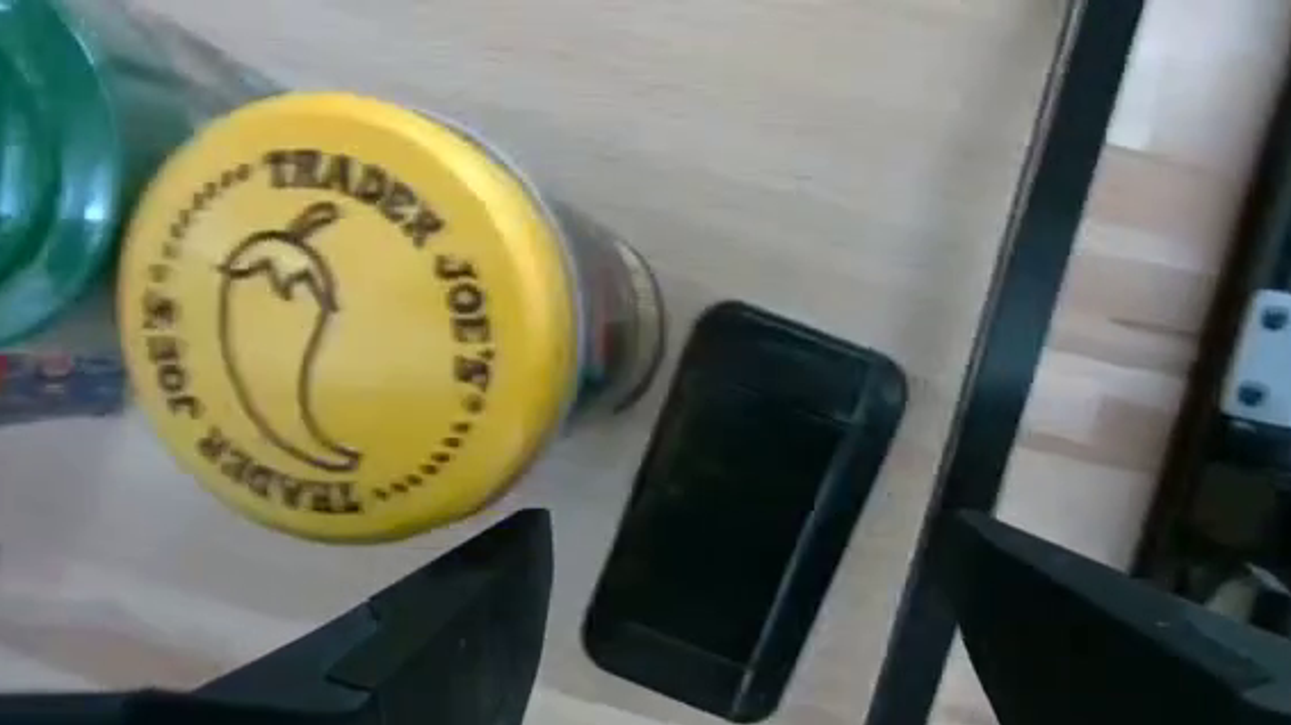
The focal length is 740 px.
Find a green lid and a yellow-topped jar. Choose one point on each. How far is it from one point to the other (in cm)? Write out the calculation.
Green lid: pixel (33, 169), depth ~ 8.5 cm
Yellow-topped jar: pixel (386, 311), depth ~ 7.7 cm
Gap across the image ~ 4.8 cm
Depth gap = 8.5 - 7.7 = 0.8 cm
Total distance = sqrt(gap across the image**2 + depth gap**2) = sqrt(4.8**2 + 0.8**2) = 4.9 cm
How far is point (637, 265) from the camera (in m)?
0.173
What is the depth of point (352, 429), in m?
0.079
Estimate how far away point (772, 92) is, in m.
0.175
